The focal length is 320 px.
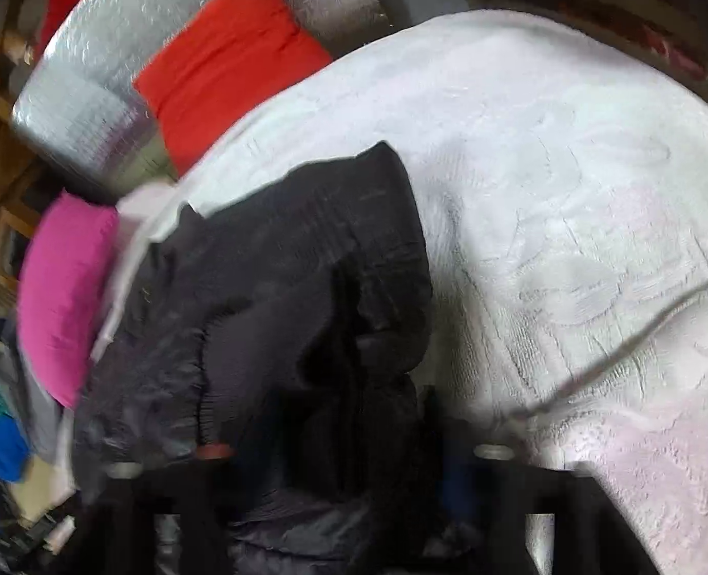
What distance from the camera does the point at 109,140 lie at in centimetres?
64.8

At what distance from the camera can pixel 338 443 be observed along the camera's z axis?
8.9cm

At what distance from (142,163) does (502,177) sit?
1001 mm

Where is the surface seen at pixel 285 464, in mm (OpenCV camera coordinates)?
(-22, 56, 88)

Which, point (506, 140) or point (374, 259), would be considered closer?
point (374, 259)

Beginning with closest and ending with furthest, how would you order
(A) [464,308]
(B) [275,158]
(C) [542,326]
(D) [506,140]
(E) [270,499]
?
(E) [270,499], (C) [542,326], (A) [464,308], (D) [506,140], (B) [275,158]

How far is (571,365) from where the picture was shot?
0.329ft

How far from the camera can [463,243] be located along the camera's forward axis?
0.15 meters

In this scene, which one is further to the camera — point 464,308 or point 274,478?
point 464,308

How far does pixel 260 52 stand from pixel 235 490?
65.5 cm

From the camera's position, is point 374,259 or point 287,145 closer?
point 374,259

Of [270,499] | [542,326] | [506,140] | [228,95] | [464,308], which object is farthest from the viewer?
[228,95]

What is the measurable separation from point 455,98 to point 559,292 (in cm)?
18.0

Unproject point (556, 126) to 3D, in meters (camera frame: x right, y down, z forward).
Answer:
(0.128, -0.105, 0.152)

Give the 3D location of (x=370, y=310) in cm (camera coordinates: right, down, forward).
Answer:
(0.6, 0.8, 11.1)

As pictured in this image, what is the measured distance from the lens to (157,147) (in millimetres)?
743

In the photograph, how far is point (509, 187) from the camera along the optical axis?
0.15 metres

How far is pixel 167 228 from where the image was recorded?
39.6 cm

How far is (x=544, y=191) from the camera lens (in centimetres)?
13.9

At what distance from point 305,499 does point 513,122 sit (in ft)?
0.76

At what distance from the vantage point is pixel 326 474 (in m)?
0.08

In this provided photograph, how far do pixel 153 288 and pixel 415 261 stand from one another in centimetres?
27.8
